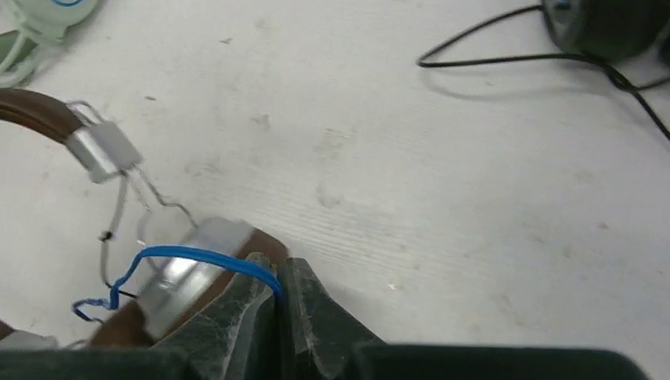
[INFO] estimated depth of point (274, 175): 412 mm
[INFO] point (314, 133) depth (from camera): 414 mm
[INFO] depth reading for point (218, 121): 438 mm
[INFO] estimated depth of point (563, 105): 377 mm
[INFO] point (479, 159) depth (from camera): 379 mm
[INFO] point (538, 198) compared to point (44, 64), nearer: point (538, 198)
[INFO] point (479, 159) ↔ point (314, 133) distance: 133 mm
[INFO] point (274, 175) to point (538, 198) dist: 203 mm
